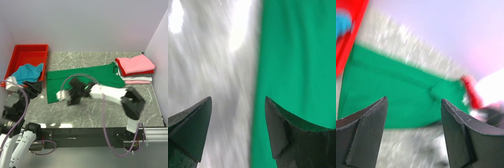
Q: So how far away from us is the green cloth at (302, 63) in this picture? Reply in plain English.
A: Relative to the camera, the green cloth at (302, 63) sits at a depth of 9.4 in.
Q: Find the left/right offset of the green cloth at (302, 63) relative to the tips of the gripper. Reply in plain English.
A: The TCP must translate sideways to align with the green cloth at (302, 63), by 4.3 in to the right.
